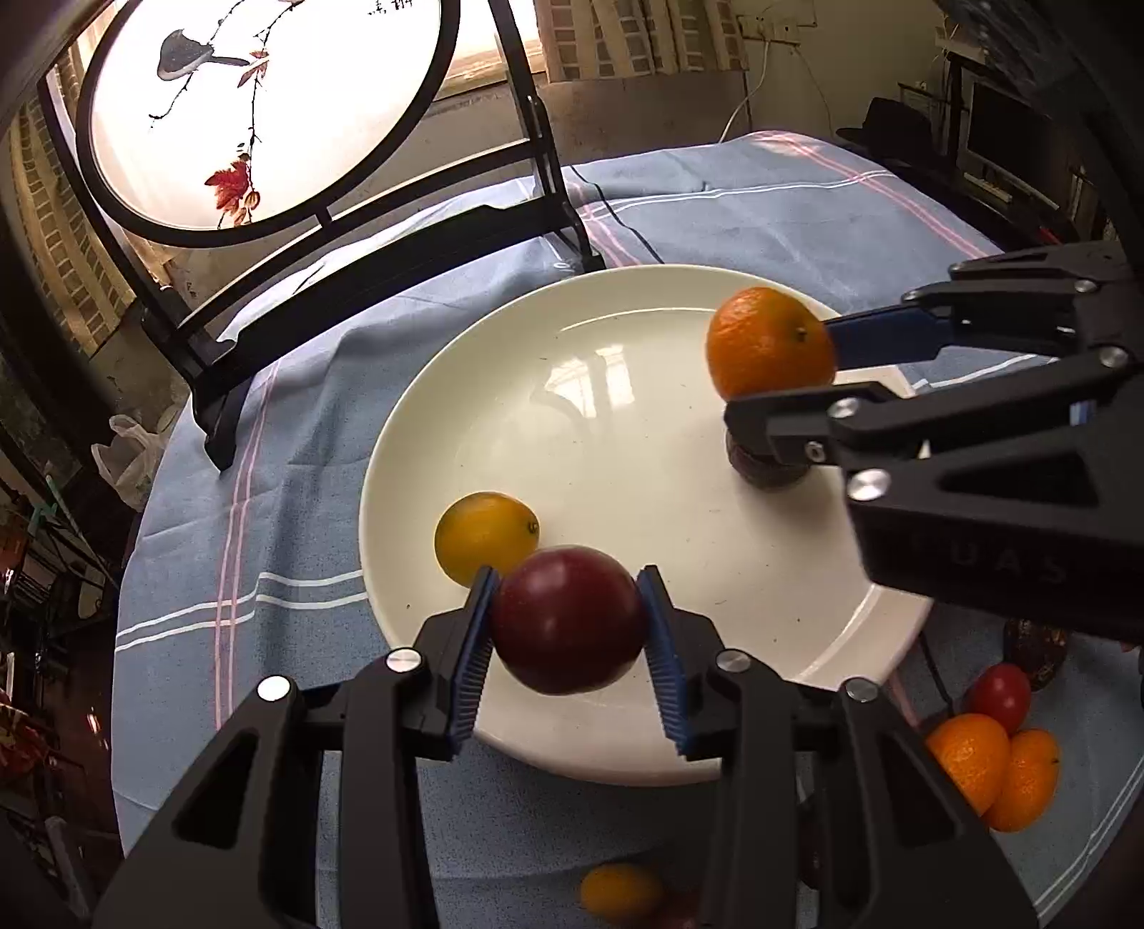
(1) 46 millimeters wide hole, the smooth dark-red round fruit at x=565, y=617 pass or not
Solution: Yes.
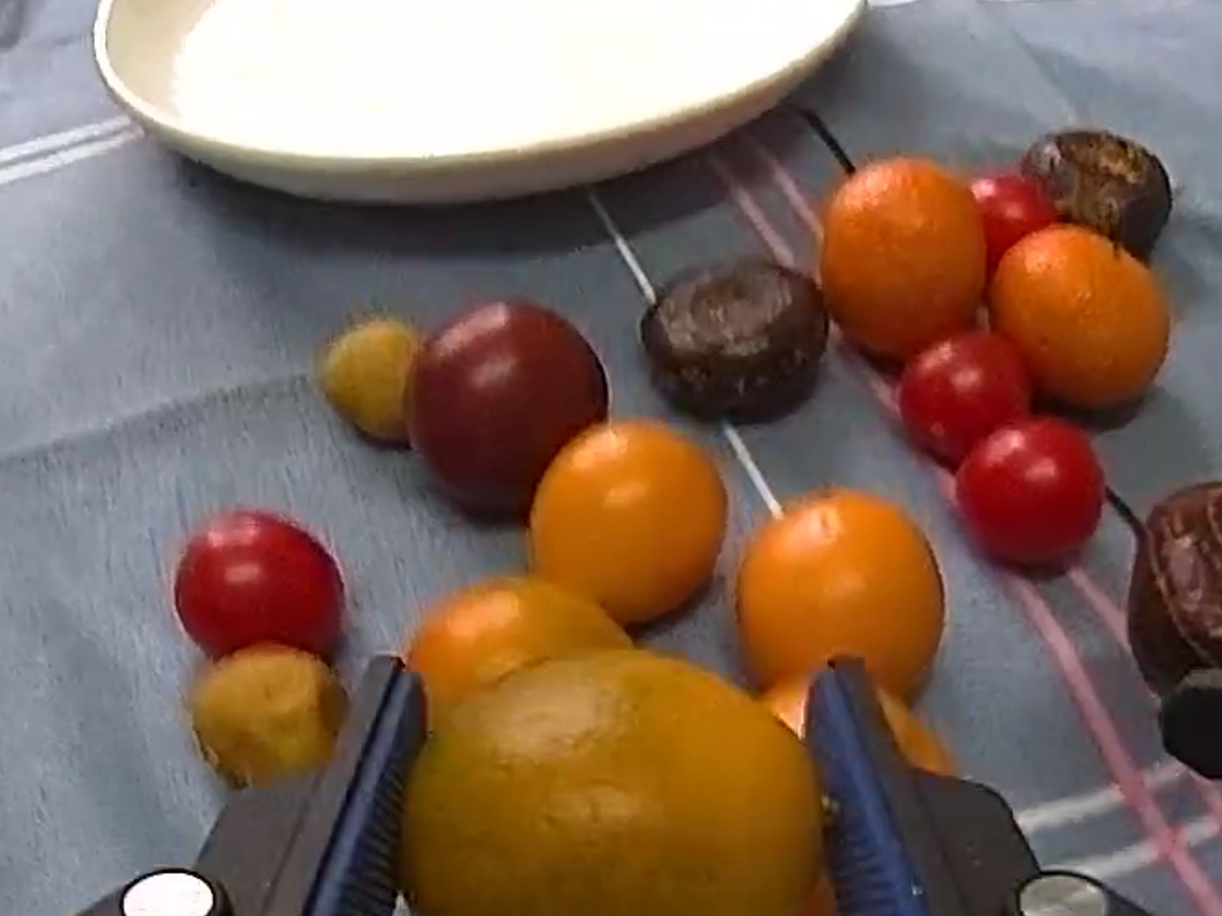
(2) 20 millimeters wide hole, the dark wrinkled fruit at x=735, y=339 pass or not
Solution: No.
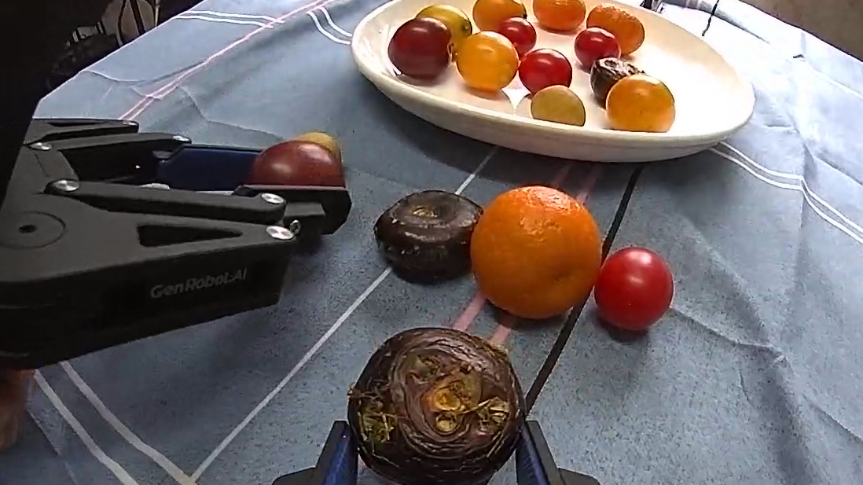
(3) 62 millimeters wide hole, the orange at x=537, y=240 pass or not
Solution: Yes.
